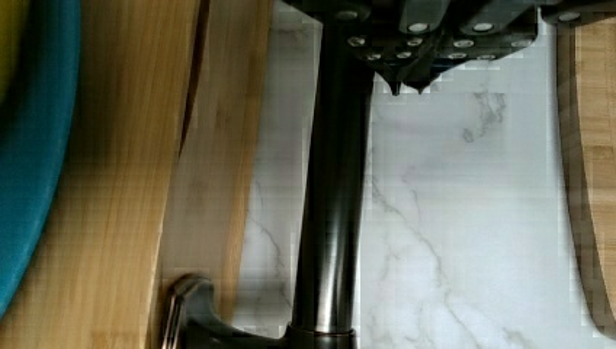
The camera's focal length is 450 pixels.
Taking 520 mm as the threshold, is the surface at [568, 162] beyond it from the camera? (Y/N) N
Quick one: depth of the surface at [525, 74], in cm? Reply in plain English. From the lens, the surface at [525, 74] is about 24.4 cm away.
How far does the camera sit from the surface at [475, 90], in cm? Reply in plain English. From the lens, the surface at [475, 90] is about 24.2 cm away.
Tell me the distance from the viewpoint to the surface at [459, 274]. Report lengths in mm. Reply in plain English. Relative to the camera, the surface at [459, 274] sits at a depth of 231 mm.
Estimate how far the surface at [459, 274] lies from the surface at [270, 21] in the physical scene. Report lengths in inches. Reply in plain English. The direct distance between the surface at [270, 21] and the surface at [459, 274] works out to 6.6 in.
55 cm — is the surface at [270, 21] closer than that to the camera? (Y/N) Y
